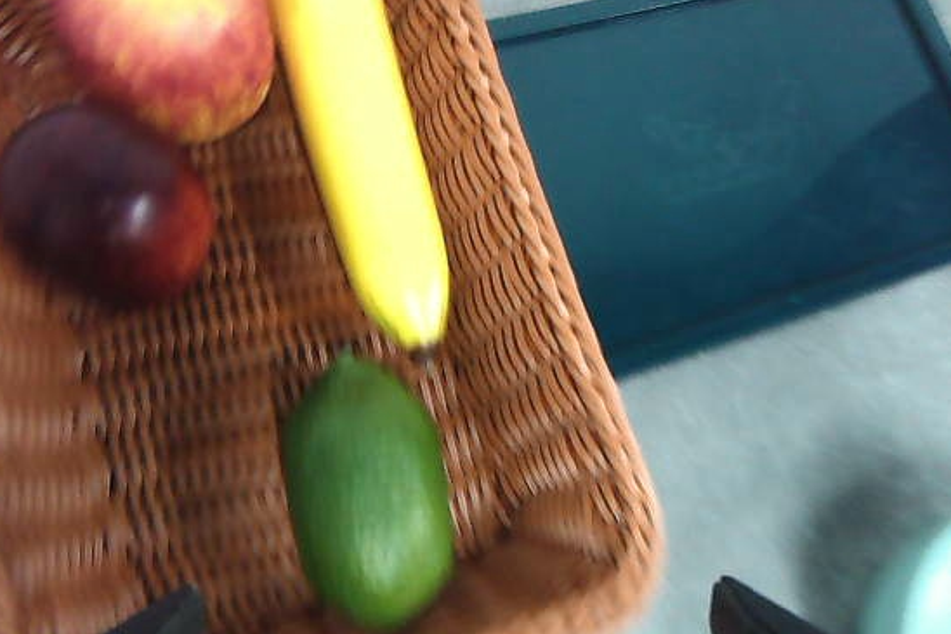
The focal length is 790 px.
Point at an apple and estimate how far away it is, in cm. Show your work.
Position in the image: (169, 58)
Edge pixels: (84, 69), (273, 69)
Span in pixels = 273 - 84 = 189 px
Physical span ≈ 5.9 cm
Distance = focal length × physical span / span in pixels = 790 × 5.9 / 189 = 24.7 cm
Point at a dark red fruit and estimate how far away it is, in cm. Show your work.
Position in the image: (101, 195)
Edge pixels: (58, 278), (148, 134)
Span in pixels = √((148 - 58)² + (278 - 134)²) = 170 px
Physical span ≈ 5.2 cm
Distance = focal length × physical span / span in pixels = 790 × 5.2 / 170 = 24.2 cm
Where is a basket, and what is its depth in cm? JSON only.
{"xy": [570, 442], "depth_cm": 25.9}
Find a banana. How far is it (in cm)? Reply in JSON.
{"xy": [361, 162], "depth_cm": 26.6}
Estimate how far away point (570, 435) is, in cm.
25.9
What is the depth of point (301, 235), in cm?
29.9
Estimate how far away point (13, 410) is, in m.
0.24
